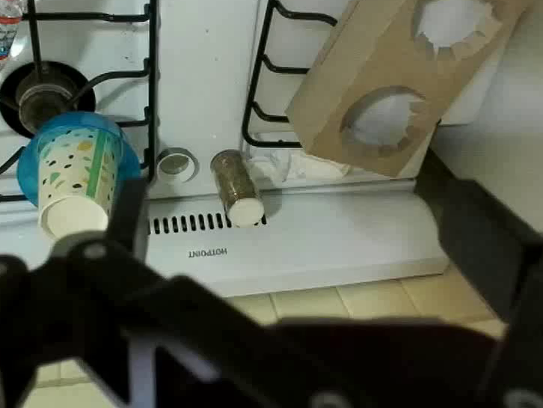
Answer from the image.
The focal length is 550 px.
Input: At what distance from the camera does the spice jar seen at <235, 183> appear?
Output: 59.6 cm
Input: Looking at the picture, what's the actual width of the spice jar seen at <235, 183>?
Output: 4.0 cm
